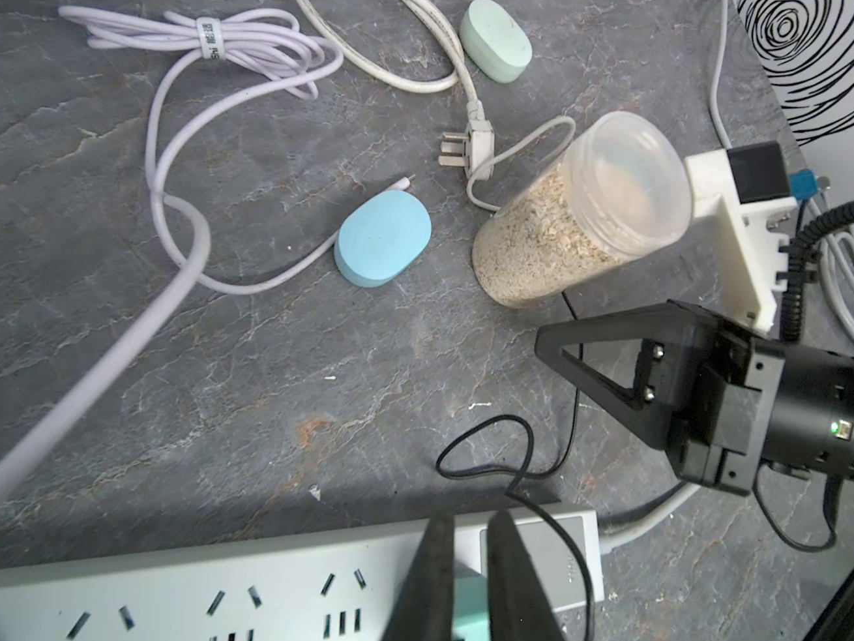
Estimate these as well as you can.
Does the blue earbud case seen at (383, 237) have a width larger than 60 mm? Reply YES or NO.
NO
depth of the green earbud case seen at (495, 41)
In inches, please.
13.0 in
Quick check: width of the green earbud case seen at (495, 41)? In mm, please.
59 mm
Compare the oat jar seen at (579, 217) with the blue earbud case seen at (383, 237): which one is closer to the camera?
The oat jar
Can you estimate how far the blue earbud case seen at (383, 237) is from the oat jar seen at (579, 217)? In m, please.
0.107 m
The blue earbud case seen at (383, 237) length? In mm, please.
61 mm
